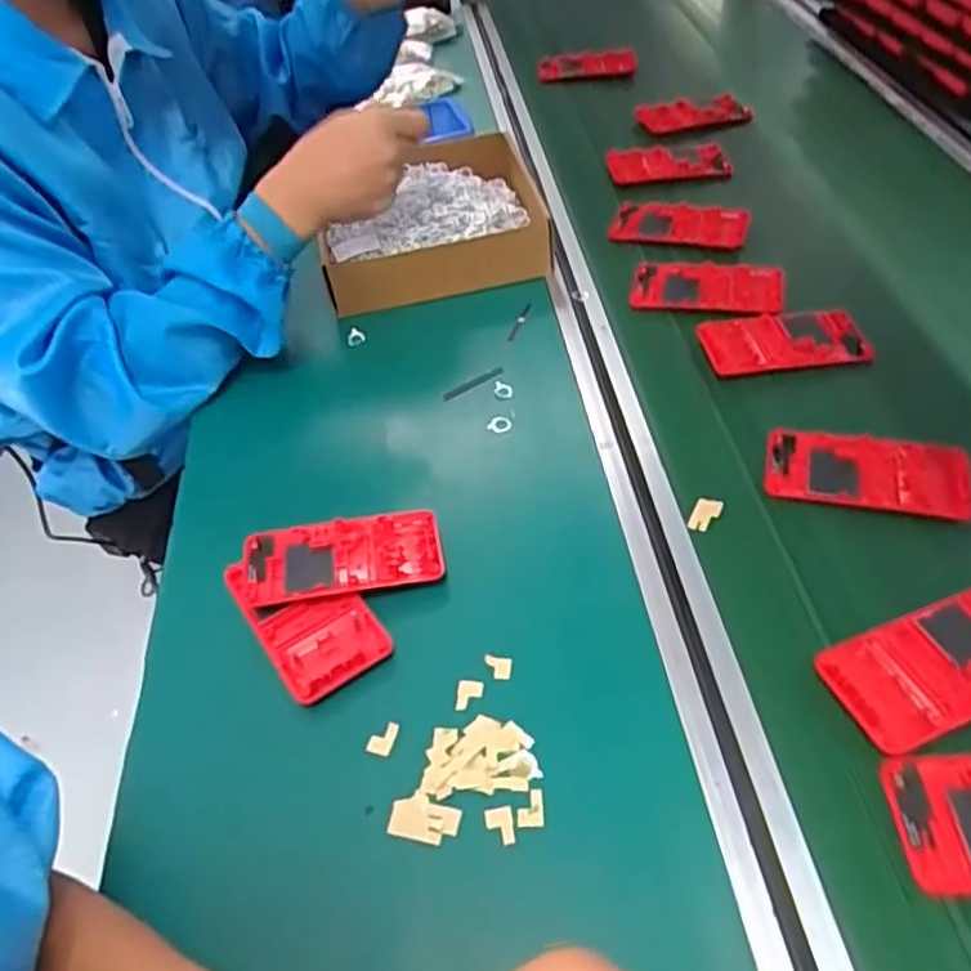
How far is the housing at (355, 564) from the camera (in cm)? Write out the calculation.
Edge pixels: (242, 572), (441, 543)
Physical size ≈ 12.6 cm
Size in the image = √((441 - 242)² + (572 - 543)²) = 201 px
Focal length ≈ 800 px
Depth = focal length × physical size / size in the image = 800 × 12.6 / 201 = 50.1 cm
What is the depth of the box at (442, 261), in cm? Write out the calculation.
Edge pixels: (317, 245), (543, 199)
Physical size ≈ 21.4 cm
Size in the image = √((543 - 317)² + (245 - 199)²) = 231 px
Depth = focal length × physical size / size in the image = 800 × 21.4 / 231 = 74.1 cm
